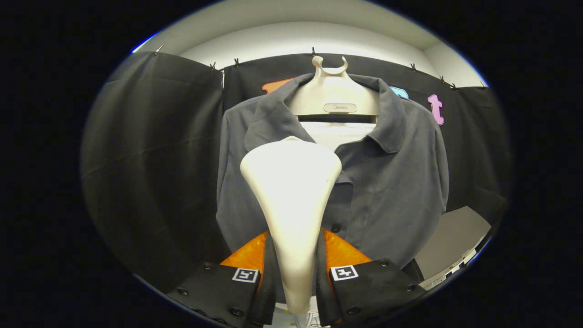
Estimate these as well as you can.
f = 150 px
<question>Work out how far the surface at x=290, y=116 is from the cream garment steamer seen at x=291, y=182.</question>
<answer>4.7 inches.</answer>
<question>From the camera's point of view, how much farther is the grey collared shirt seen at x=391, y=182 than the cream garment steamer seen at x=291, y=182?</question>
<answer>2.9 inches.</answer>
<question>Of the surface at x=333, y=267 and the dark button seen at x=336, y=228, which lies nearer to the camera?</question>
<answer>The surface at x=333, y=267.</answer>
<question>Determine whether the surface at x=290, y=116 or the surface at x=324, y=65 is closer to the camera.</question>
<answer>The surface at x=290, y=116.</answer>
<question>Say the depth of the surface at x=407, y=204.</question>
<answer>7.7 inches.</answer>
